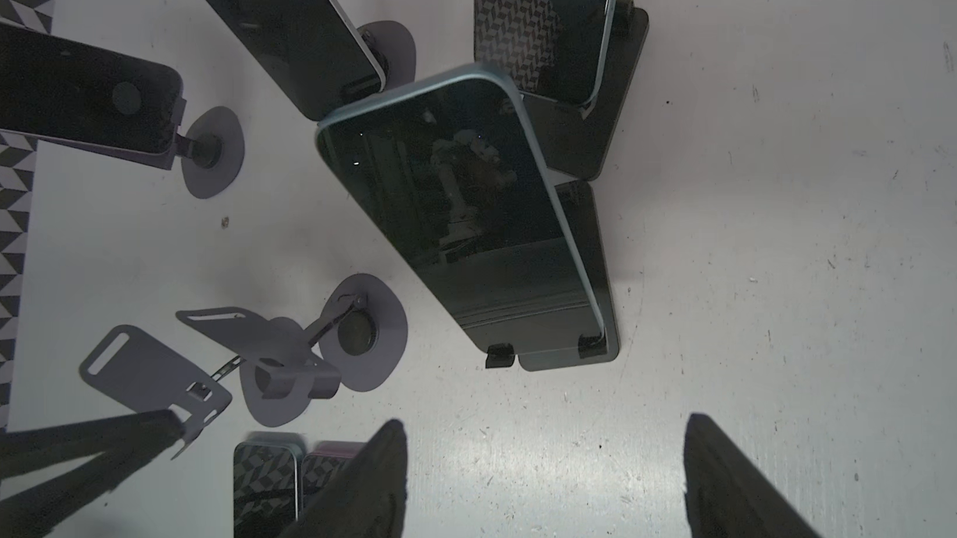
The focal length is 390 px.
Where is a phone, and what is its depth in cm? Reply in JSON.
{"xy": [430, 150], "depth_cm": 13.2}
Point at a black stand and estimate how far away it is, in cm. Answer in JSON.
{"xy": [573, 131], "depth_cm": 27.3}
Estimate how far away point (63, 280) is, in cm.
42.5
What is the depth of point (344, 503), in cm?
7.2
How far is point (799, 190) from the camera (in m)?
0.237
